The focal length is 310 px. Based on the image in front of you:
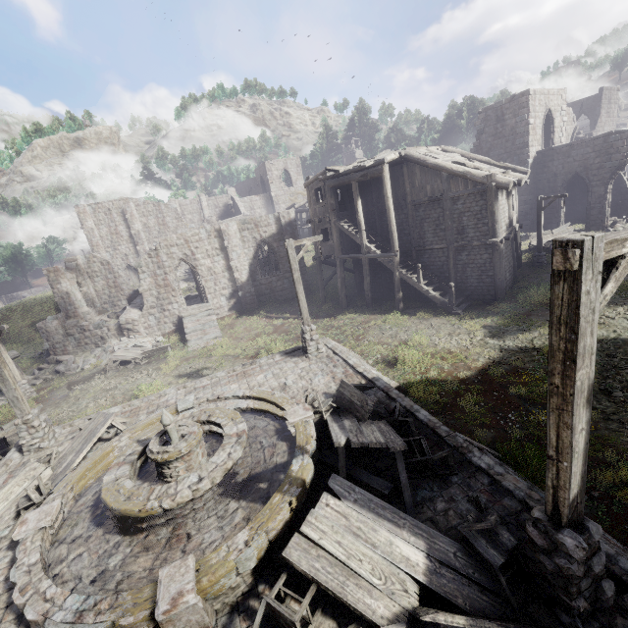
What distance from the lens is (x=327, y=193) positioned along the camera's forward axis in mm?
21719

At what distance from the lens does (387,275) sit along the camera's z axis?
23.1 m

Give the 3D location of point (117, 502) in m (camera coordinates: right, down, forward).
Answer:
(-3.74, 3.59, 5.97)

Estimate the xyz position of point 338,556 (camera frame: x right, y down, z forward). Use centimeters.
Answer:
(36, 359, 464)

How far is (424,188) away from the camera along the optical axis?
19.3 m

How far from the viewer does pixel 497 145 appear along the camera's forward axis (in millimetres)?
27500

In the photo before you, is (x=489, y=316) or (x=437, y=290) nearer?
(x=489, y=316)

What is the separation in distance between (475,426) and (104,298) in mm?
35356

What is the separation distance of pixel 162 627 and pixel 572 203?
1462 inches

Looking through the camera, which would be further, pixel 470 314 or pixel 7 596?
pixel 470 314

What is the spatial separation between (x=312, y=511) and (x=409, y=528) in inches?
61.1

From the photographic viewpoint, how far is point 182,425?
7.43 meters

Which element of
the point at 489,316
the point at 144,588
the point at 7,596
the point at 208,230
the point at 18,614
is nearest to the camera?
the point at 144,588

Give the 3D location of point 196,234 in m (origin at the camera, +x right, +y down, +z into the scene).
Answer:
(-9.32, -6.36, 24.95)

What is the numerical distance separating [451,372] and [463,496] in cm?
737

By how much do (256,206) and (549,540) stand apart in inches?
2040

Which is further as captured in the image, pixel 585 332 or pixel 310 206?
pixel 310 206

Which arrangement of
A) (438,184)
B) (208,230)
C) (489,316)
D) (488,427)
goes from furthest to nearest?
(208,230), (438,184), (489,316), (488,427)

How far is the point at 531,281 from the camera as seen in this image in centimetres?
1906

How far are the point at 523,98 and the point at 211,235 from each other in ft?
88.7

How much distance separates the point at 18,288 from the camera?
71.1 meters

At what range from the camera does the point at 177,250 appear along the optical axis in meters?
24.7

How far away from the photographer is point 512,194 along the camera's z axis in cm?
1961
